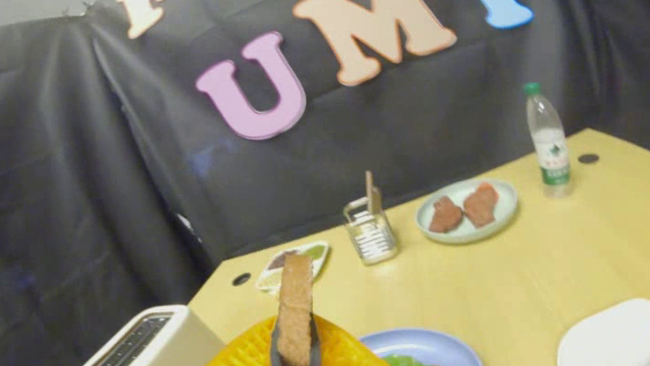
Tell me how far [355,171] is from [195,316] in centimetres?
66.3

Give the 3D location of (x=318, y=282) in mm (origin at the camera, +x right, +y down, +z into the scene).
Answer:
(-11, 220, 551)

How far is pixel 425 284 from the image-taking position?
16.61 inches

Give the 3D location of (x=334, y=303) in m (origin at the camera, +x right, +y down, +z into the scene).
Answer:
(0.019, 0.231, 0.465)

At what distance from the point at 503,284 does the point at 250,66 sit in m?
0.880

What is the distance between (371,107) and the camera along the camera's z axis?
2.635 feet

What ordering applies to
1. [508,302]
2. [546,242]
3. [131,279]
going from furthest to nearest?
[131,279], [546,242], [508,302]

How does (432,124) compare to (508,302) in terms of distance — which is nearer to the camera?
(508,302)

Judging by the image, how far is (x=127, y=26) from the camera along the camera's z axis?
843 millimetres

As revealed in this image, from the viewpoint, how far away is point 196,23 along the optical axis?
2.633ft

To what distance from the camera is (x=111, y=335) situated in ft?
1.831

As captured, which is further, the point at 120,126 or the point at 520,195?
the point at 120,126

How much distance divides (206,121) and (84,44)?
30.02 inches

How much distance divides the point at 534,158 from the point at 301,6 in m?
0.793

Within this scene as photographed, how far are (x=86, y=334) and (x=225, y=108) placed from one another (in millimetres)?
881

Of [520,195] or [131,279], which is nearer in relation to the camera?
[520,195]

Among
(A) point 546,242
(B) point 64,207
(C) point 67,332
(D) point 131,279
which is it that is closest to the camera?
(A) point 546,242

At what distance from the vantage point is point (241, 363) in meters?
0.087

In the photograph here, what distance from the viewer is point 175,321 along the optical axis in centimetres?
26.9

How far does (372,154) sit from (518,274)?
1.890 ft

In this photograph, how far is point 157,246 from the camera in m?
0.837

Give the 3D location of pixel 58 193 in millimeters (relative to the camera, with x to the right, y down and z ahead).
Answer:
(-754, 18, 604)

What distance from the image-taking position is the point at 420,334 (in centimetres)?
29.0
